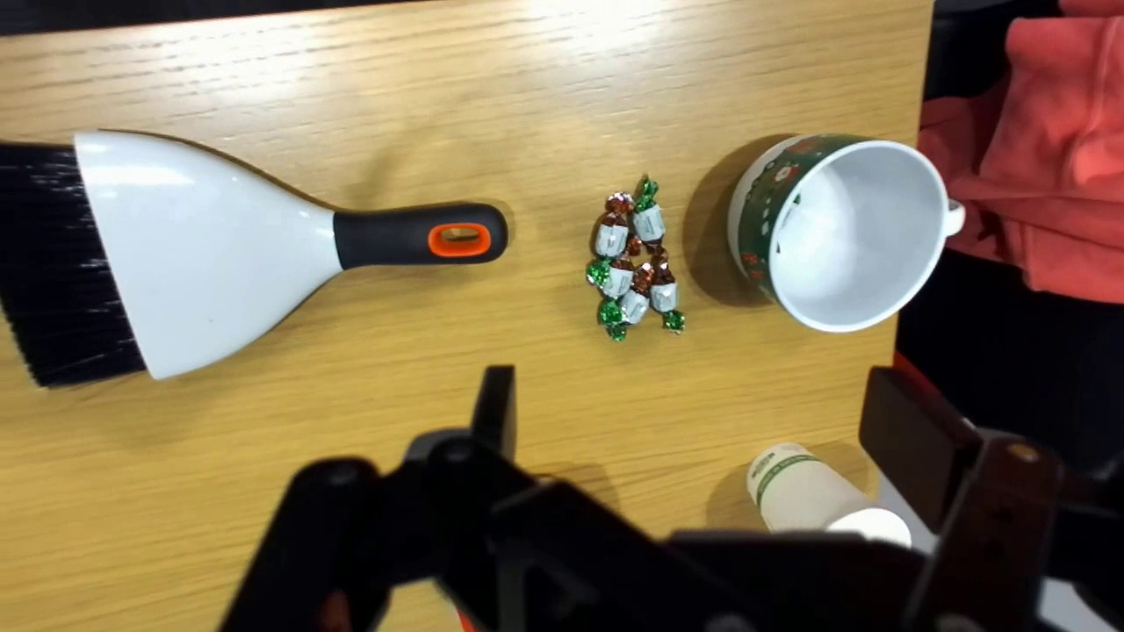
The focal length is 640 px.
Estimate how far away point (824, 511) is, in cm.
46.4
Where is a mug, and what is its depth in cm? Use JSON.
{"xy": [845, 216], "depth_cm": 46.9}
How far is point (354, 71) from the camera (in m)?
0.375
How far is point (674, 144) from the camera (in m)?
0.433
